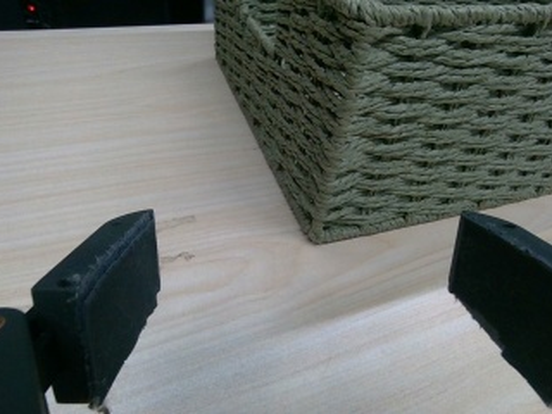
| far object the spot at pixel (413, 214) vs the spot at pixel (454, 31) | spot at pixel (413, 214) |
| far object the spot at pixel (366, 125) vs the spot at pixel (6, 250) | spot at pixel (6, 250) |
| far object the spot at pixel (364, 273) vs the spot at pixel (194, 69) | spot at pixel (194, 69) |
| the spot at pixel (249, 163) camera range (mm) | 266 |
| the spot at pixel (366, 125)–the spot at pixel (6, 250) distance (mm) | 199 |
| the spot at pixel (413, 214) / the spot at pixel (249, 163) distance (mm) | 115 |
